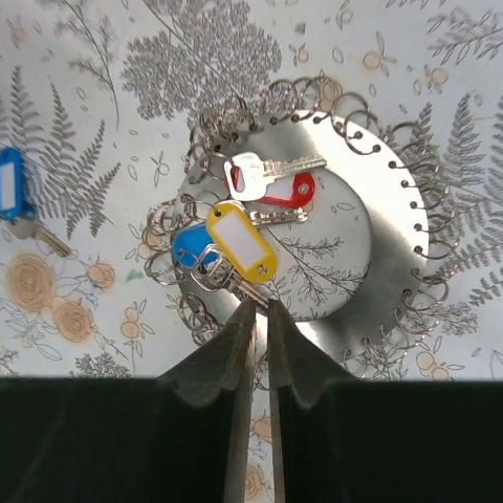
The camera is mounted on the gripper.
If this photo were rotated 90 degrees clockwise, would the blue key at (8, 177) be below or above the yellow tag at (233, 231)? above
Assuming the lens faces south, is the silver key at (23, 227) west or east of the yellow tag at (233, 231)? east
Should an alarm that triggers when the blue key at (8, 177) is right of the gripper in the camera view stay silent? yes
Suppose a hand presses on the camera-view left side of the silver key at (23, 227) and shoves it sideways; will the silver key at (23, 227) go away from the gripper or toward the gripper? toward the gripper
